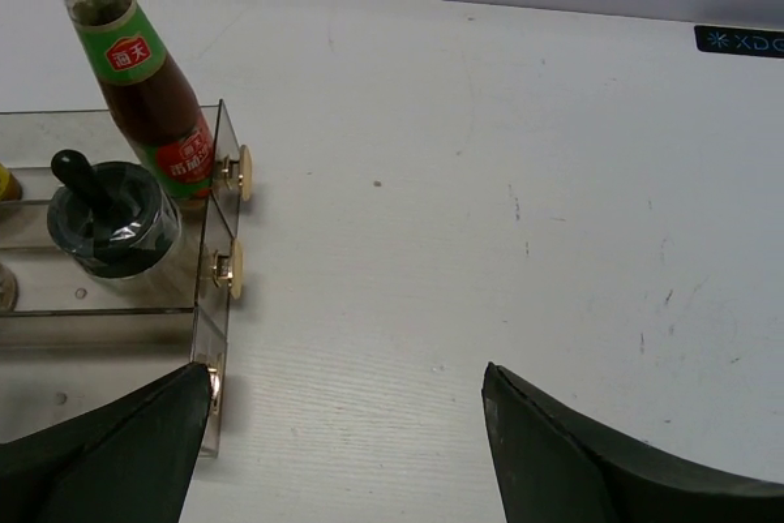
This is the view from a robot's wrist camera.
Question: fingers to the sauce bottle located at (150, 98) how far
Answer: roughly 234 millimeters

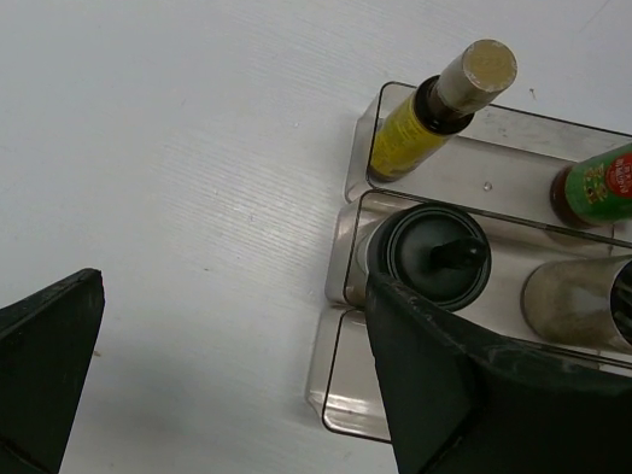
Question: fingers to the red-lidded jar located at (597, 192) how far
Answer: roughly 313 millimeters

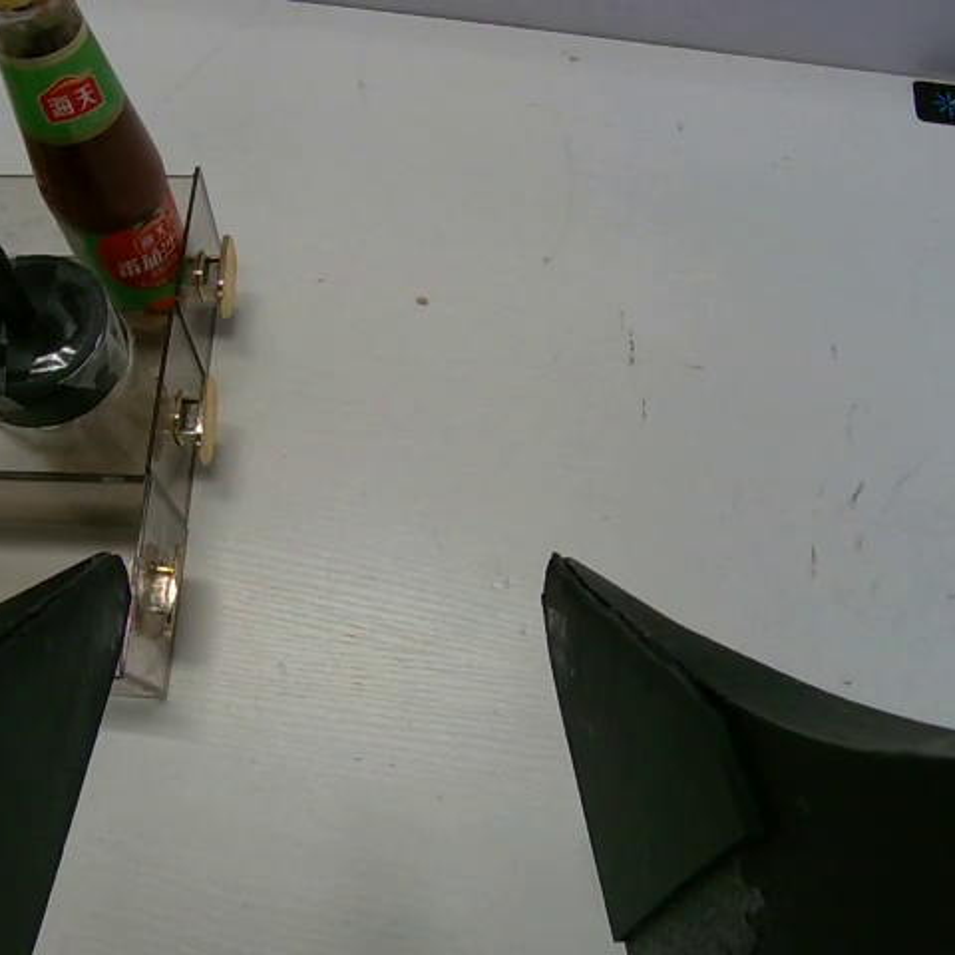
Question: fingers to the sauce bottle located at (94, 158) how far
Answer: roughly 229 millimeters

